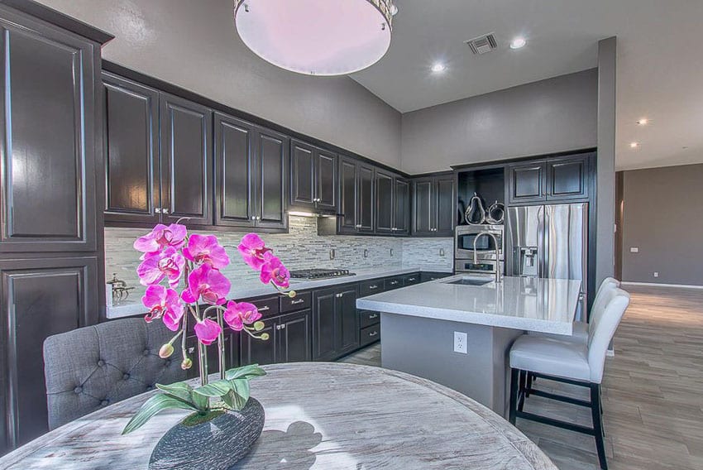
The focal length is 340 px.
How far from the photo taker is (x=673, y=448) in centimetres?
216

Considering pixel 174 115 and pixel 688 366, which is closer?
pixel 174 115

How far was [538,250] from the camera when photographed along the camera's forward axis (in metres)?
4.30

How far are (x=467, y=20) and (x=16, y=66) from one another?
143 inches

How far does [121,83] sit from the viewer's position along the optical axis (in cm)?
210

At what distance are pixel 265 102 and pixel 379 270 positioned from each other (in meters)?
2.55

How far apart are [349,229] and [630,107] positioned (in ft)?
17.5

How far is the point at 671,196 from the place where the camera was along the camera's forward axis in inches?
355

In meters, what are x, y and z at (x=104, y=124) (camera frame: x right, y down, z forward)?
(-1.47, -0.66, 2.01)

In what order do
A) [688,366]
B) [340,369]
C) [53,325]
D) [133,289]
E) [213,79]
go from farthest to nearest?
[688,366], [213,79], [133,289], [53,325], [340,369]

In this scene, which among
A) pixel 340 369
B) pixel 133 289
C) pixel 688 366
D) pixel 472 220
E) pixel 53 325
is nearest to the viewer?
pixel 340 369

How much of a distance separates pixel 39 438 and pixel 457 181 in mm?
5039

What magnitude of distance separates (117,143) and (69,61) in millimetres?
494

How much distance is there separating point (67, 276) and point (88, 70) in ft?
3.48

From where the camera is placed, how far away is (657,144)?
7.38 m

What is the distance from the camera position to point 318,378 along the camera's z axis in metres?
1.27

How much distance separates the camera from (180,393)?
29.5 inches

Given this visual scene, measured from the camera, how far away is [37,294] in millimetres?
1562

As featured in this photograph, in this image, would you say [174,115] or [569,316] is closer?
[569,316]

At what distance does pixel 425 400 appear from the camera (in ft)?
3.53

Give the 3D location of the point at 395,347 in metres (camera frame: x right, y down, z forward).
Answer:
(0.28, 0.70, 2.11)

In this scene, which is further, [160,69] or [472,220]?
[472,220]

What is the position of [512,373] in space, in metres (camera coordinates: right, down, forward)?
(1.01, 0.87, 2.13)
